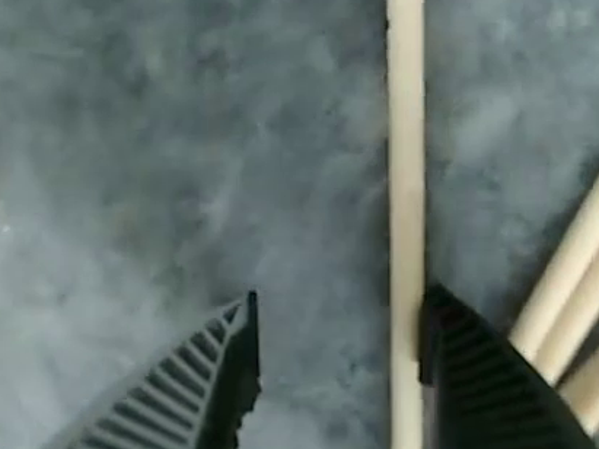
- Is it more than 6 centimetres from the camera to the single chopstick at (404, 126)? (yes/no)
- yes
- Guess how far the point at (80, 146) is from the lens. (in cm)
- Its depth is about 13 centimetres.
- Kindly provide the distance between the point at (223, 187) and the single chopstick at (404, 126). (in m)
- Straight line: 0.04 metres.
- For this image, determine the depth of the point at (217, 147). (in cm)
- That's 13 centimetres.
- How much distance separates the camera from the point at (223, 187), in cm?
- It's 13 centimetres away.
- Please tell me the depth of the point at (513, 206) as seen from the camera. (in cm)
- 13 centimetres from the camera.
